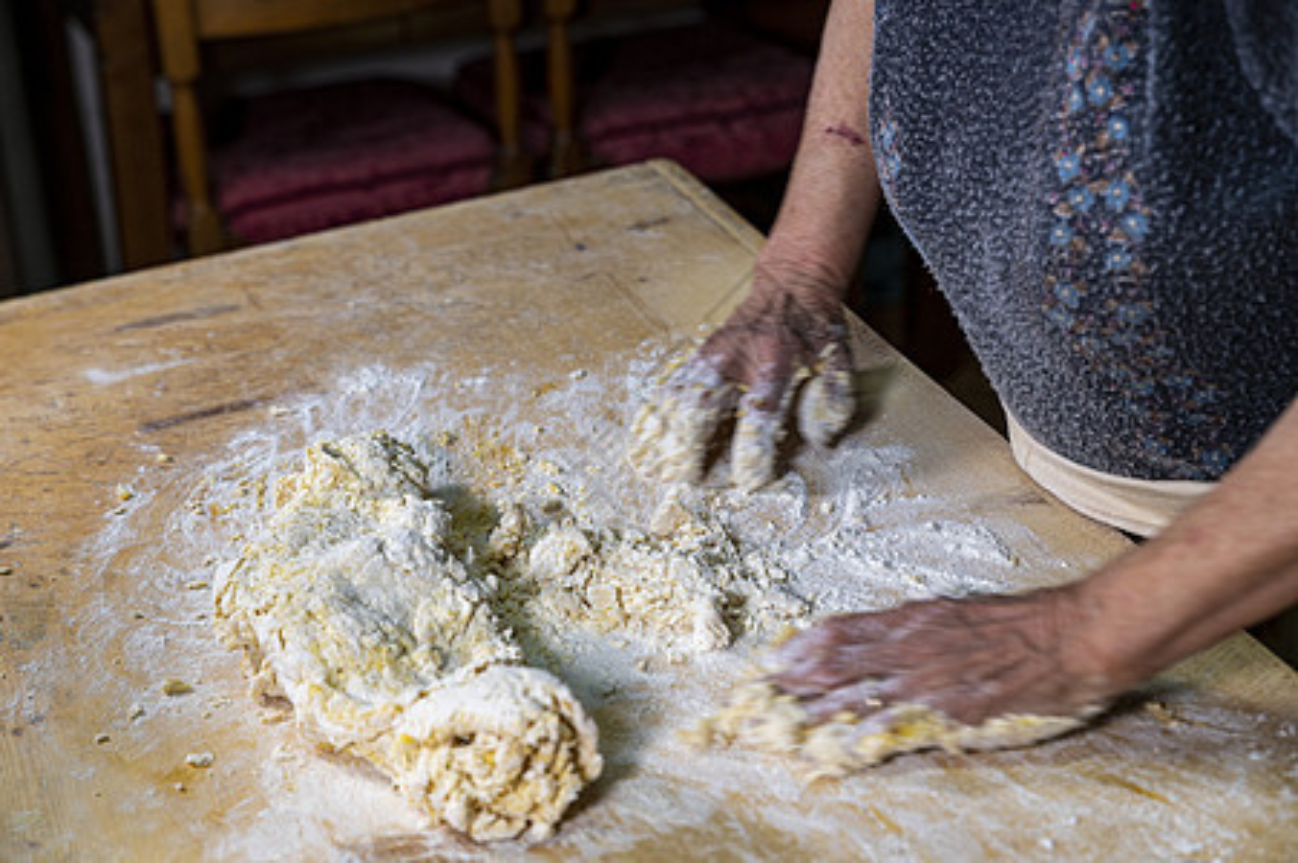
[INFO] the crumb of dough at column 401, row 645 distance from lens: 4 ft
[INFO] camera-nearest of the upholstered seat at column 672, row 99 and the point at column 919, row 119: The point at column 919, row 119
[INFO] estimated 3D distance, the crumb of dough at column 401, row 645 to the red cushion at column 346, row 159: 4 ft
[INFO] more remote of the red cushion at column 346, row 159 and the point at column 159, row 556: The red cushion at column 346, row 159
